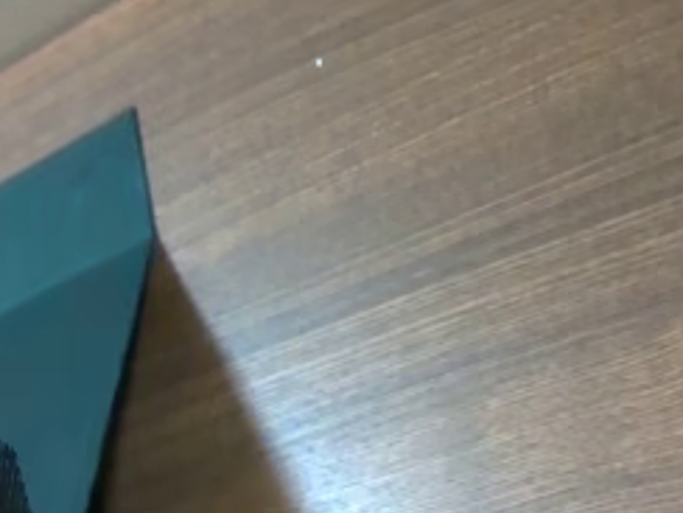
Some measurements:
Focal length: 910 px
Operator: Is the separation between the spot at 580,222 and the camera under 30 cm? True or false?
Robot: false
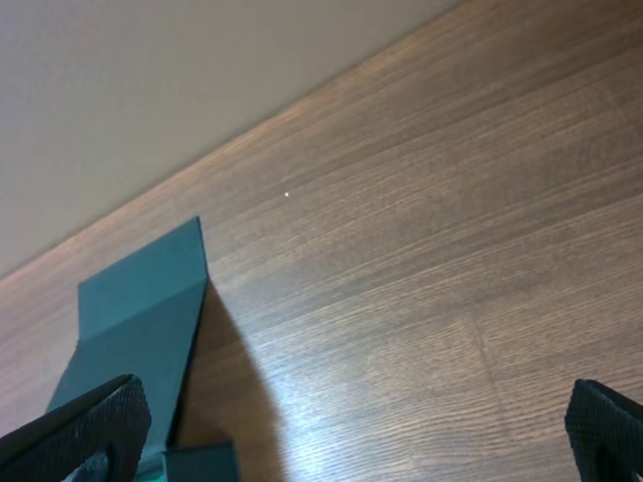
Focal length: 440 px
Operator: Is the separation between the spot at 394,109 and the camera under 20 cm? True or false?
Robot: false
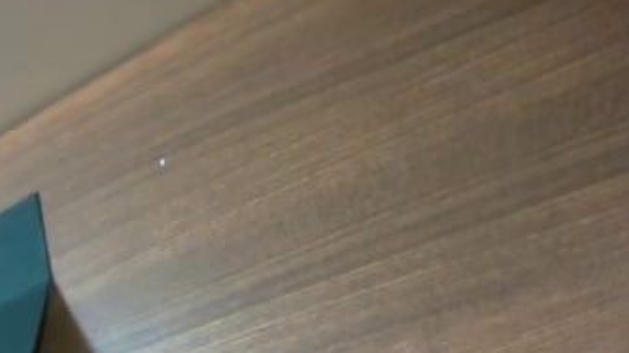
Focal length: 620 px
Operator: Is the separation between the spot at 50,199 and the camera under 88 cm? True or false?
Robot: true
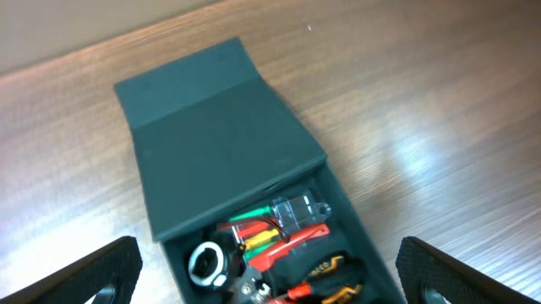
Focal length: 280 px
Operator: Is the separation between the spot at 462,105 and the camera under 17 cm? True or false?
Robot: false
